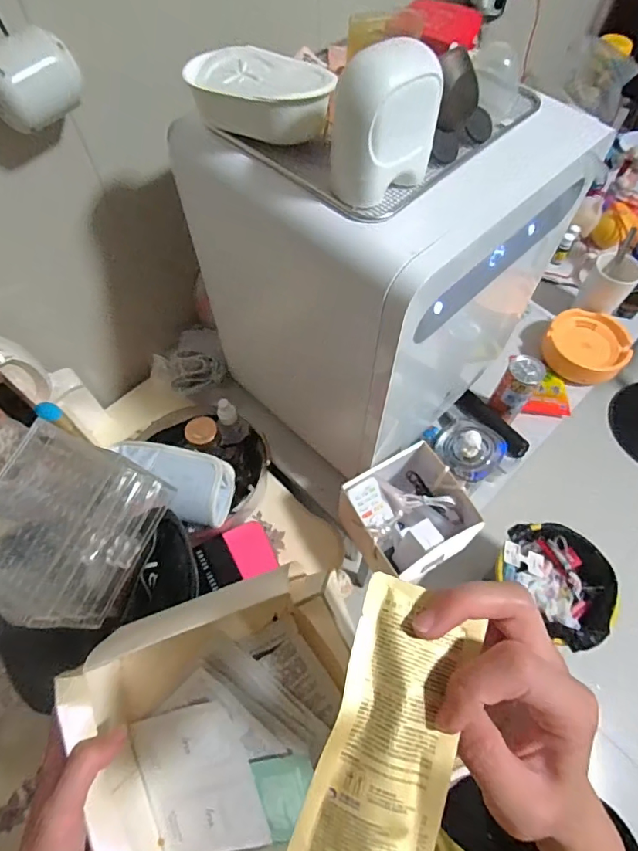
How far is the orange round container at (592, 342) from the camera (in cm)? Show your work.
Edge pixels: (540, 345), (633, 345)
Actual span ≈ 16.3 cm
Span in the image = 633 − 540 = 93 px
Focal length ≈ 470 px
Distance from the camera = focal length × actual span ÷ span in the image = 470 × 16.3 ÷ 93 = 82.4 cm
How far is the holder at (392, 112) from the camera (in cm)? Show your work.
Edge pixels: (399, 37), (366, 209)
Actual span ≈ 13.5 cm
Span in the image = √((399 − 366)² + (209 − 37)²) = 175 px
Distance from the camera = focal length × actual span ÷ span in the image = 470 × 13.5 ÷ 175 = 36.3 cm
